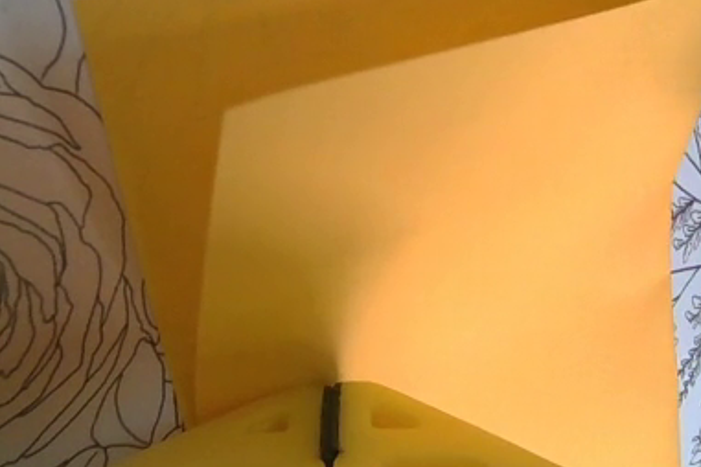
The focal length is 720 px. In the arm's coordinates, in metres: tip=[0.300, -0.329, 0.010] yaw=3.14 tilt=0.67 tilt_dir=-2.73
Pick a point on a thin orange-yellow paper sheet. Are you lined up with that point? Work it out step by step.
Thin orange-yellow paper sheet: pixel (398, 149)
Where the gripper would land, going straight down: (322, 415)
Gap right in the image ≈ 0.006 m
Gap up in the image ≈ 0.036 m
Image right, in the arm's axes = (cos(yaw), sin(yaw)) = (cos(3.14), sin(3.14)) = (-1.000, 0.002)
Image up, in the arm's axes = (-sin(yaw), cos(yaw)) = (-0.002, -1.000)
Move = gap right · image right + gap up · image up = 0.006 · (-1.000, 0.002) + 0.036 · (-0.002, -1.000) = (-0.006, -0.036) m
Goal = tip + move = (0.300, -0.329) + (-0.006, -0.036) = (0.294, -0.365) m
Distance to move = √((-0.006)² + (-0.036)²) = 0.036 m
Lined up (within 0.02 m)? 0.036 ≥ 0.02, so no
